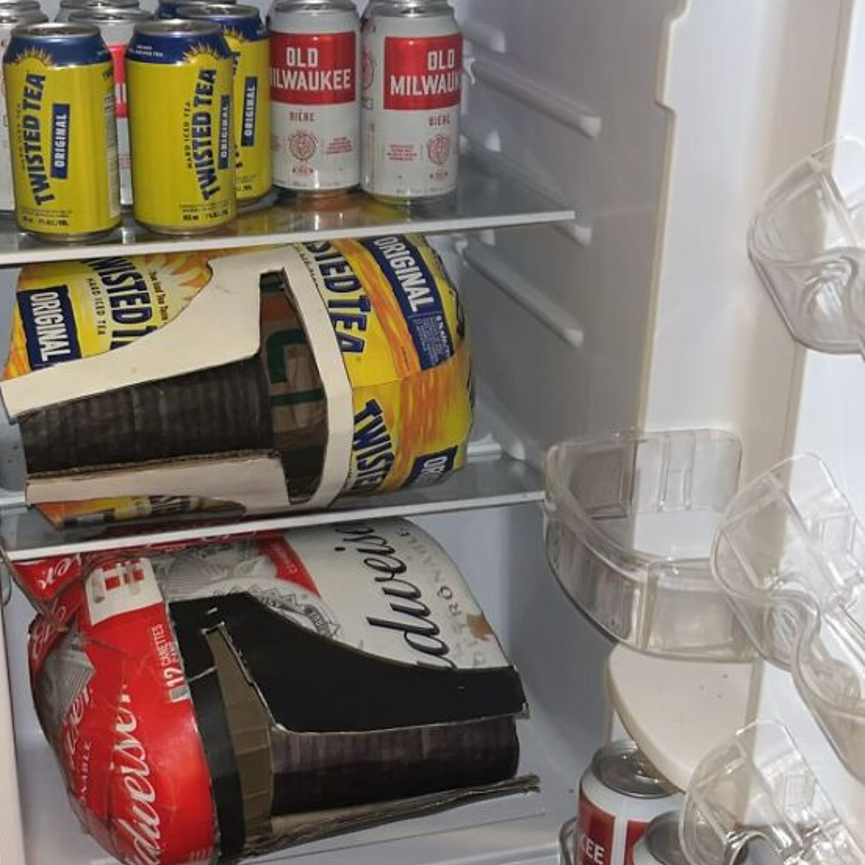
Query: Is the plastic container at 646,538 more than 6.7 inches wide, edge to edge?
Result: nope
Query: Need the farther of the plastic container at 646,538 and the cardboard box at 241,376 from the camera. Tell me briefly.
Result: The cardboard box.
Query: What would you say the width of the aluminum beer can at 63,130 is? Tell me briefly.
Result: Roughly 2.3 inches.
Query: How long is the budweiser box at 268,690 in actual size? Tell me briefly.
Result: That's around 11.3 inches.
